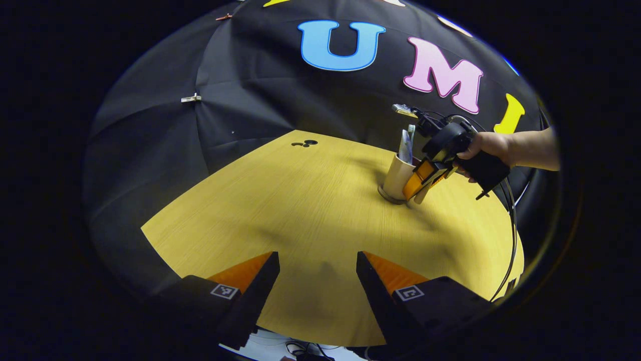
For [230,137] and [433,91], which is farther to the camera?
[230,137]

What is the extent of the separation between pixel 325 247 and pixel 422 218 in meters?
0.240

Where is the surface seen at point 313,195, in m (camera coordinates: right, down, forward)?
(-0.014, 0.027, 0.345)

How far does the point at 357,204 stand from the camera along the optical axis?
1.097 ft

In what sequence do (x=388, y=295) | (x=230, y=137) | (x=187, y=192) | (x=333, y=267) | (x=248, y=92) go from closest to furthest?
(x=388, y=295), (x=333, y=267), (x=187, y=192), (x=248, y=92), (x=230, y=137)

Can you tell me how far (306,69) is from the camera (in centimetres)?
46.2

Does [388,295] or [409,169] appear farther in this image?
[409,169]

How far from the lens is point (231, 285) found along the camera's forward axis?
0.078m

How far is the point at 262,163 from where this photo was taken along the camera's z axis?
430mm

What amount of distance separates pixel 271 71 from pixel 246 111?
8.87 inches

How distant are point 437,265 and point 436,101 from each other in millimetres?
610

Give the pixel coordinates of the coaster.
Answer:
(384, 194)

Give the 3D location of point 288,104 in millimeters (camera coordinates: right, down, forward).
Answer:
(-133, -380, 590)

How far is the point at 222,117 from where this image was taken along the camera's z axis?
21.38 inches

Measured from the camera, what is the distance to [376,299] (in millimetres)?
82

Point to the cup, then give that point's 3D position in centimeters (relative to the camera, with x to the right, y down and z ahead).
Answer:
[397,178], at (17.4, -1.5, 33.1)

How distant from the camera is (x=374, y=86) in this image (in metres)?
0.460

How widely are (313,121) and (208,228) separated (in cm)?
60.1

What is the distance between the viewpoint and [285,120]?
64.9 centimetres
